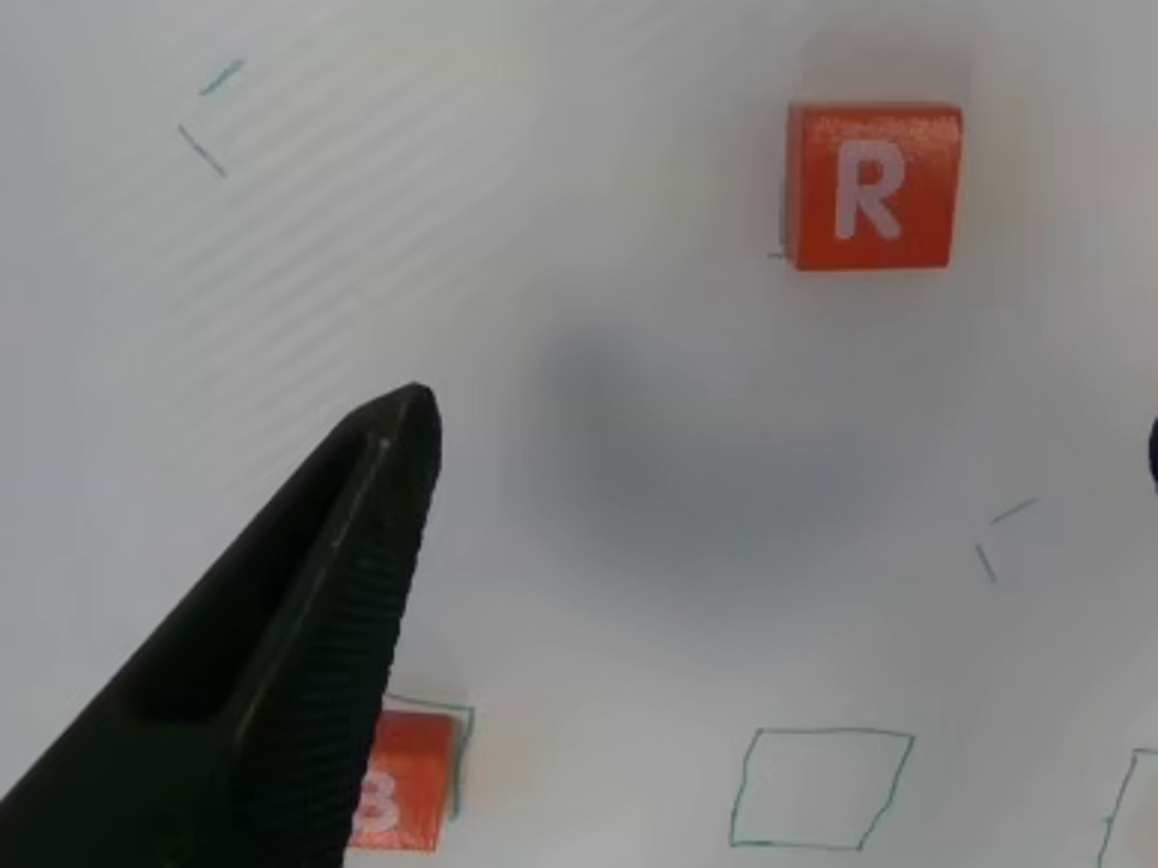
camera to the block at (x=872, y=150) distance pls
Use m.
0.170 m.
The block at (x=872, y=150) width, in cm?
3.0 cm.
